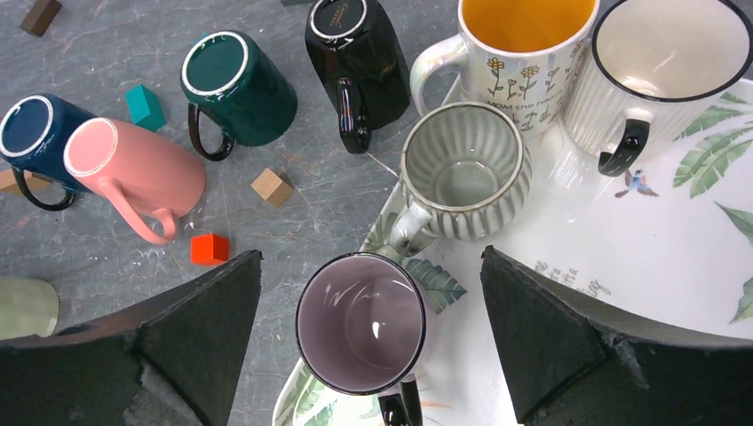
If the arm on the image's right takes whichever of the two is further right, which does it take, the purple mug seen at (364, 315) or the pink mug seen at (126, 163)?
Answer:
The purple mug
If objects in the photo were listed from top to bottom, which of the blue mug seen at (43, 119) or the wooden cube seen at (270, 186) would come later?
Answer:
The wooden cube
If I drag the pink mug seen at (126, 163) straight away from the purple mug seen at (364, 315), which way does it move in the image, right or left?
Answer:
Left
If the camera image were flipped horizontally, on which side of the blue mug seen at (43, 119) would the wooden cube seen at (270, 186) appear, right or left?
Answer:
Left
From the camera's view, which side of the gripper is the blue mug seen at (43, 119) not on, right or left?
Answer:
Right
